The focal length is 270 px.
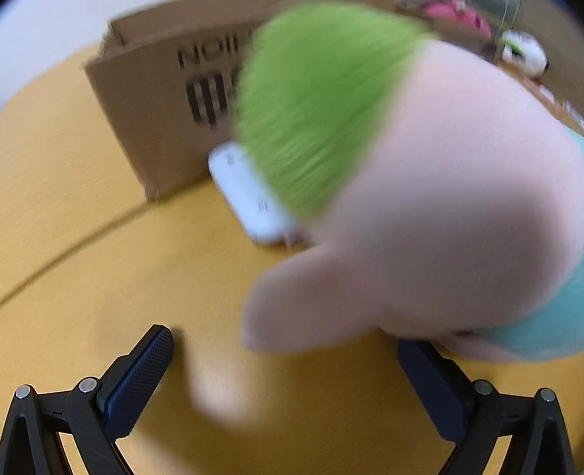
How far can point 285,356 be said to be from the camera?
12.8cm

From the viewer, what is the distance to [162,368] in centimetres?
10.3

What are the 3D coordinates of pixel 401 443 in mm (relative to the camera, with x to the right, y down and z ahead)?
(60, 109, 103)

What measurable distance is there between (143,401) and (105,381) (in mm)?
20

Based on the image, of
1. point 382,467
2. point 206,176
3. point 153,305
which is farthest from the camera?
point 206,176

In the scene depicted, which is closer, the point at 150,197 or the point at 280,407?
the point at 280,407

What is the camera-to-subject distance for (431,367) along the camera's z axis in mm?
80

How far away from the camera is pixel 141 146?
120mm

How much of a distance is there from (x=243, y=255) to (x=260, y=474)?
0.124 meters

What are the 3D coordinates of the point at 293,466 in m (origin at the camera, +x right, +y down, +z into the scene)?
(0.002, 0.113, 0.098)

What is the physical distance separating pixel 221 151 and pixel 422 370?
0.505 feet

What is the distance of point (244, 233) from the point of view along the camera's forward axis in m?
0.163

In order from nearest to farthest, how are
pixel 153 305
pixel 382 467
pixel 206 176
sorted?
pixel 382 467, pixel 153 305, pixel 206 176

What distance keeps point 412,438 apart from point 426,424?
0.43 inches

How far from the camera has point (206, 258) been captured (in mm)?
155

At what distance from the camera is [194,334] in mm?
133

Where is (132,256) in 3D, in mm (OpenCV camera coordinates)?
(-103, 12, 152)

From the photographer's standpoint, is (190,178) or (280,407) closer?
(280,407)

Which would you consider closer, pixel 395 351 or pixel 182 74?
pixel 182 74

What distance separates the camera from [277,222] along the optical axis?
139mm

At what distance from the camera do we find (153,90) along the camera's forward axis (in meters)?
0.101

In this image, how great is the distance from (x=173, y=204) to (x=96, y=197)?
71 millimetres

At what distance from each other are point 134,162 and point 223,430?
0.149 m
